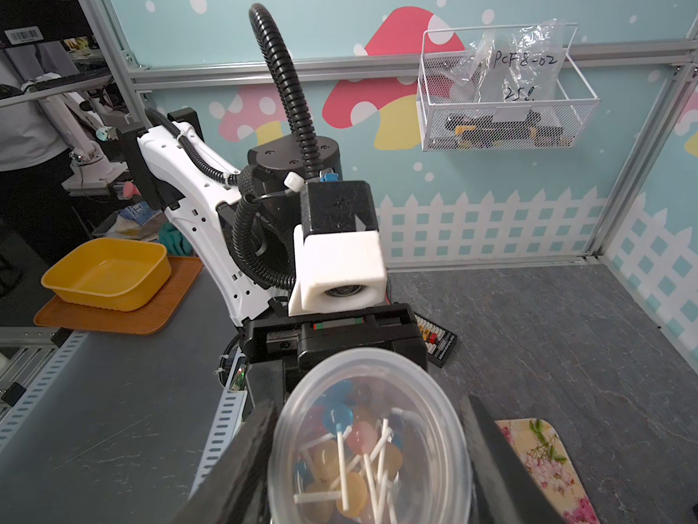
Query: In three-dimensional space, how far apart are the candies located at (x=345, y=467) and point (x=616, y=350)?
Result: About 71 cm.
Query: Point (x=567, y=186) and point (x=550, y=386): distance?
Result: My estimate is 43 cm.
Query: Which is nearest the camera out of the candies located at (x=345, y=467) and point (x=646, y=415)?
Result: Should be the candies located at (x=345, y=467).
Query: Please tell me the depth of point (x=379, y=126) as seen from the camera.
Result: That's 64 cm.
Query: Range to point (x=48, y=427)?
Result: 56 cm from the camera.
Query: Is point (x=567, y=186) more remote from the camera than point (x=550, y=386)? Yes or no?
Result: yes
